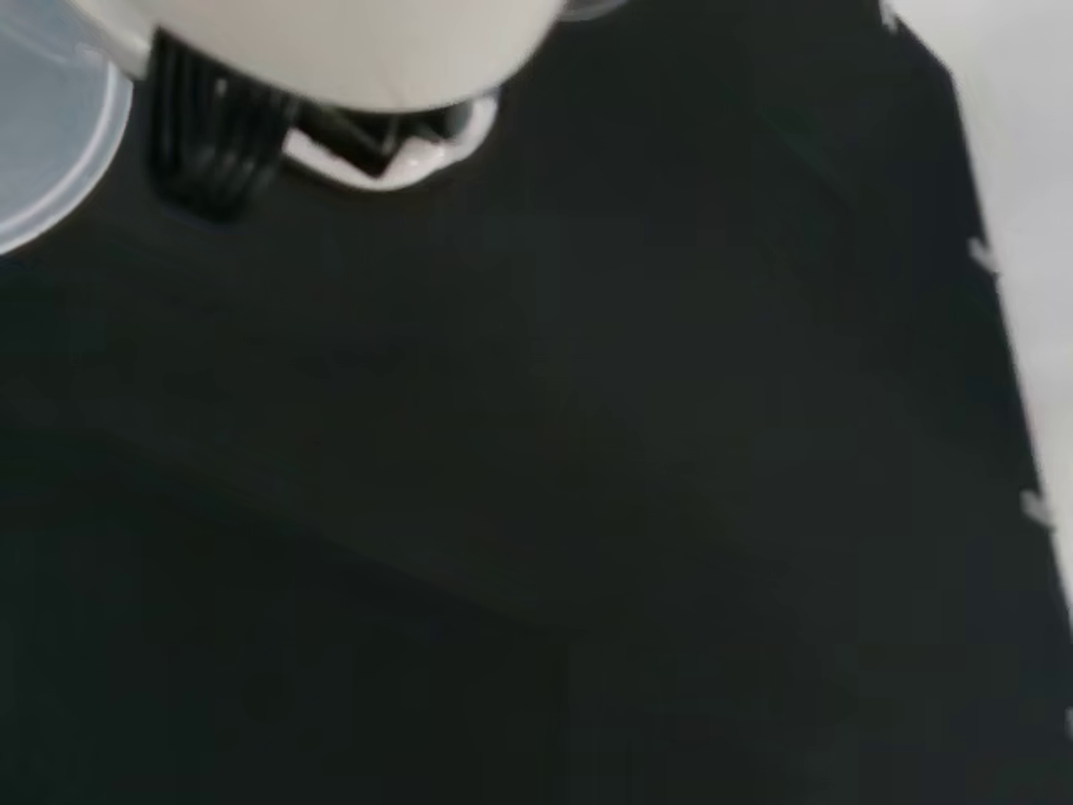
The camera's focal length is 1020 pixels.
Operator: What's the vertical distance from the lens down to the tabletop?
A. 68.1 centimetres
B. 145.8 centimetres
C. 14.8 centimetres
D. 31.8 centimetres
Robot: D
